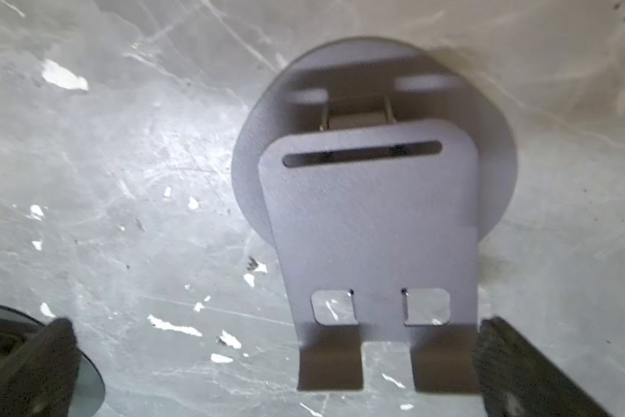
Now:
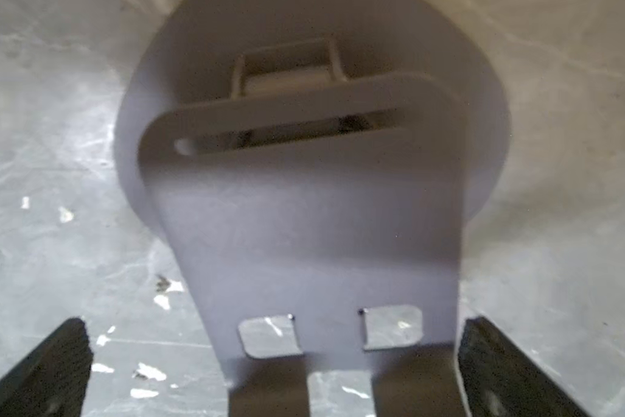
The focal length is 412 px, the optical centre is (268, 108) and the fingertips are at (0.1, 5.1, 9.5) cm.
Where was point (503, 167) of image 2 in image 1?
[515, 196]
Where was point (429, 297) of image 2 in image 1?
[456, 283]
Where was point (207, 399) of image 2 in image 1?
[271, 371]
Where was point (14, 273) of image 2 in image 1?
[146, 244]
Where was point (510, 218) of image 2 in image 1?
[523, 239]
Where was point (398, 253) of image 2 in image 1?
[432, 246]
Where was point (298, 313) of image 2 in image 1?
[356, 289]
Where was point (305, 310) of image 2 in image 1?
[362, 287]
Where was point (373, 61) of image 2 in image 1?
[415, 111]
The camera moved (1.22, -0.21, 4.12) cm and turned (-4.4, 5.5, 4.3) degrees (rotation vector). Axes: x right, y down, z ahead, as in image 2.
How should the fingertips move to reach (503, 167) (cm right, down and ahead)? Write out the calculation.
In image 1: (515, 196)
Lens distortion: small
Without the rotation = (515, 196) rotated by (4.4, -5.5, -4.3) degrees = (466, 144)
Parallax in x = 466 - 503 = -37 px
Pixels from centre = 466 - 268 = 198 px
Depth = (focal length * move right - pixels from centre * move ahead) / parallax = (412 * 1.22 - 198 * 4.12) / (-37) = (502.64 - 815.76) / (-37) = -313.12 / (-37) = 8.5 cm
Right of the camera = (x - centre x) * depth / focal length = (503 - 268) * 8.5 / 412 = 4.8 cm
Down from the camera = (y - centre y) * depth / focal length = (167 - 108) * 8.5 / 412 = 1.2 cm
From the fingertips = (right, down, depth) - fingertips = (4.8, 1.2, 8.5) - (0.1, 5.1, 9.5) = (4.7, -3.9, -1.0) cm
If I closed now, would that point be between the fingertips? no
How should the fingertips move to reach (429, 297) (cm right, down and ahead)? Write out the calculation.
In image 1: (456, 283)
Lens distortion: small
Without the rotation = (456, 283) rotated by (4.4, -5.5, -4.3) degrees = (416, 229)
Parallax in y = 229 - 297 = -68 px
Pixels from centre = 229 - 108 = 121 px
Depth = (focal length * move down - pixels from centre * move ahead) / parallax = (412 * (-0.21) - 121 * 4.12) / (-68) = (-86.52 - 498.52) / (-68) = -585.04 / (-68) = 8.6 cm
Right of the camera ~ 3.4 cm
Down from the camera ~ 3.7 cm
From the fingertips = (right, down, depth) - fingertips = (3.4, 3.7, 8.6) - (0.1, 5.1, 9.5) = (3.3, -1.4, -0.9) cm
If I closed now, would that point be between the fingertips? maybe
